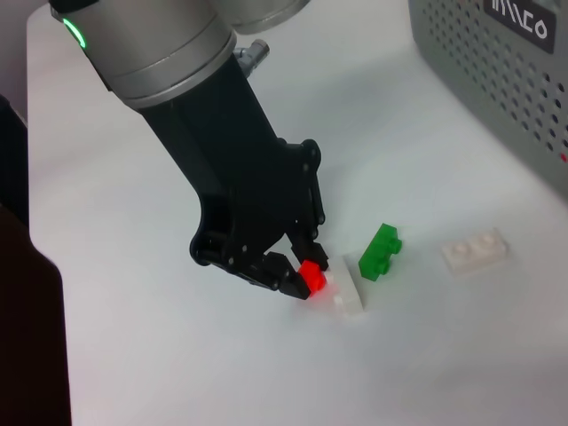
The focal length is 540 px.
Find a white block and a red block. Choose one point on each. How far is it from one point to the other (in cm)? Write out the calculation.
White block: at (348, 294), depth ~ 30.9 cm
Red block: at (311, 274), depth ~ 31.5 cm
Gap across the image ~ 2.4 cm
Depth gap = 31.5 - 30.9 = 0.6 cm
Distance = sqrt(gap across the image**2 + depth gap**2) = sqrt(2.4**2 + 0.6**2) = 2.5 cm
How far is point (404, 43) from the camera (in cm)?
44.2
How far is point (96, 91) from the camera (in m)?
0.53
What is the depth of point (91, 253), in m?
0.40
